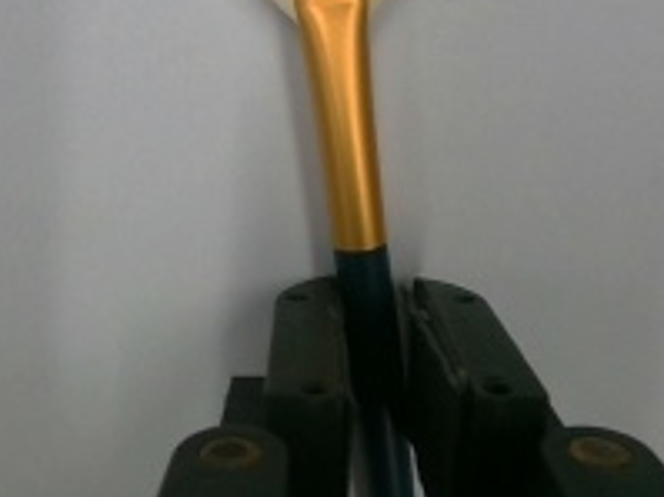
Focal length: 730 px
the makeup brush at pixel column 358, row 181 distance from point column 508, row 148: 1.2 inches
point column 281, row 181 distance from point column 175, row 148: 0.6 inches
point column 332, row 48 distance from point column 198, row 368: 2.0 inches
point column 85, row 228 distance from point column 355, row 125: 1.6 inches
closest to lens, point column 198, row 368 or the makeup brush at pixel column 358, row 181: the makeup brush at pixel column 358, row 181
estimated depth of point column 332, row 48: 3.1 inches
